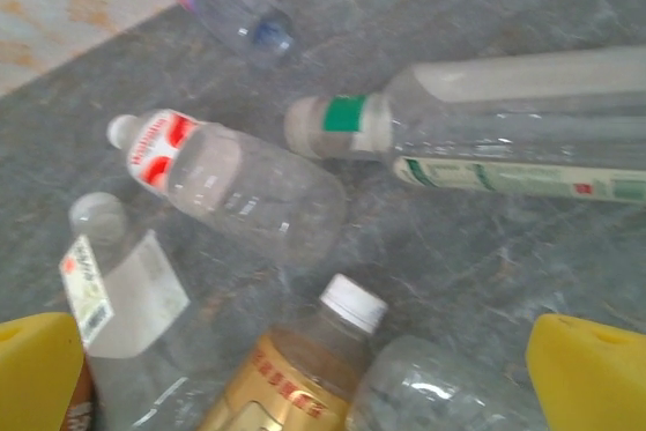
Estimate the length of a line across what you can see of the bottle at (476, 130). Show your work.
Real size ~ 6.4 cm
Edges: (476, 60), (476, 188)
Size in the image = 188 - 60 = 128 px
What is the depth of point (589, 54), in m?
0.196
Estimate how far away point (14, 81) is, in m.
0.619
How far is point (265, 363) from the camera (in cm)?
20.9
